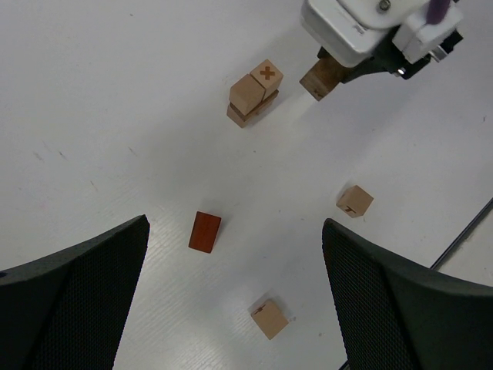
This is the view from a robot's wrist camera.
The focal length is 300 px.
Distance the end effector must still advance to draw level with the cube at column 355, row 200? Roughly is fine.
16 cm.
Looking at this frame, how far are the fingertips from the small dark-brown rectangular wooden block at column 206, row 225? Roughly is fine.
22 cm.
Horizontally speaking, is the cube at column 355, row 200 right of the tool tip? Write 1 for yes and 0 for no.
1
